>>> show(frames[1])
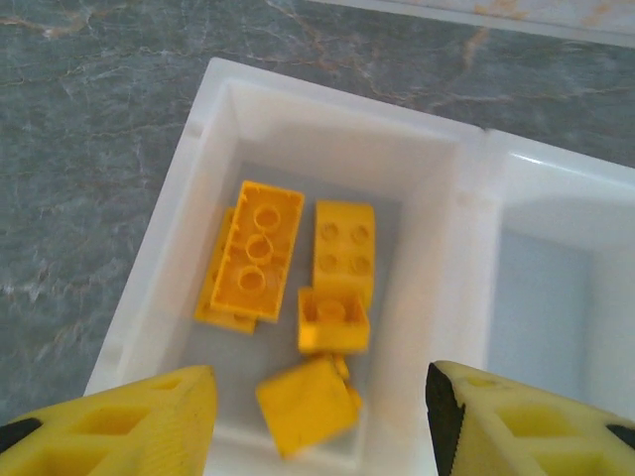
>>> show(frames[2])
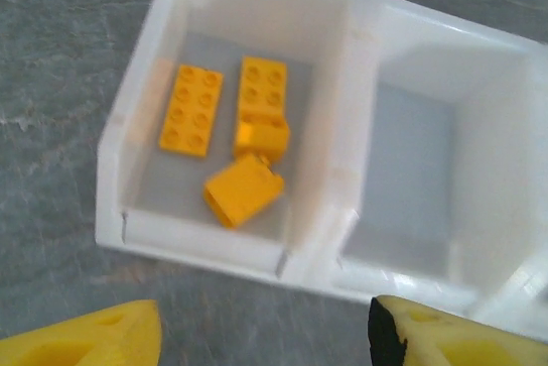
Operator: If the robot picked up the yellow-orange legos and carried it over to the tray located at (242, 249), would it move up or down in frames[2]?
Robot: down
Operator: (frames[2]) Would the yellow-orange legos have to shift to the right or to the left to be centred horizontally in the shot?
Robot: right
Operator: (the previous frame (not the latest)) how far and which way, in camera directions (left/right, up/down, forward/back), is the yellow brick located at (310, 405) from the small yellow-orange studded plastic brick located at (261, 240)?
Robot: right: 24 millimetres / down: 74 millimetres / back: 21 millimetres
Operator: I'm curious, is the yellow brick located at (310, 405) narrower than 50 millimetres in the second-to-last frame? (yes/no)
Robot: yes
